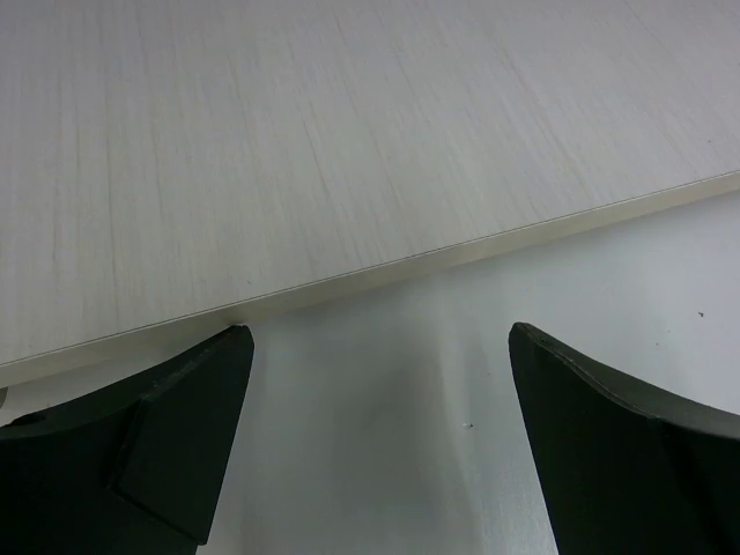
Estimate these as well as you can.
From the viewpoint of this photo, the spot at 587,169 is 6 in away.
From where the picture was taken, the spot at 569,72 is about 7 in away.
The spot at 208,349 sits 5 in from the camera.
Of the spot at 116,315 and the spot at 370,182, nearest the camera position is the spot at 116,315.
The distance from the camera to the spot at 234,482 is 7 in.
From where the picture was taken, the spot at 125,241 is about 5 in away.
